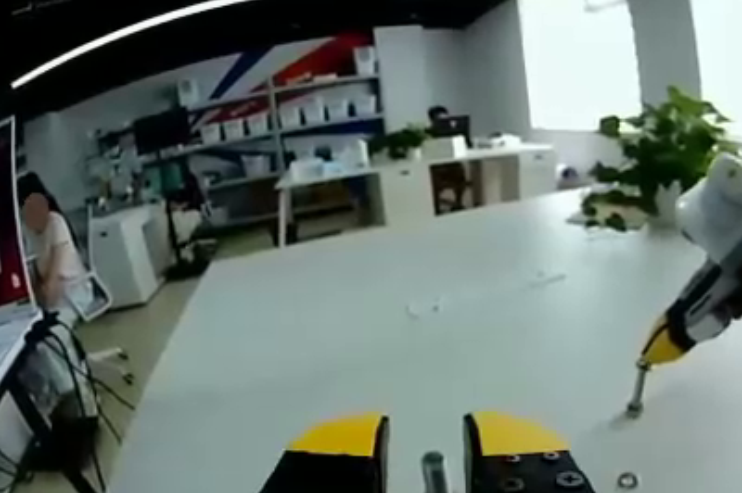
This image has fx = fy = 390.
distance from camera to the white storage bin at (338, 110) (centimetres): 526
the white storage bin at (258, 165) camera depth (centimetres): 518
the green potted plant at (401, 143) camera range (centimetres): 347
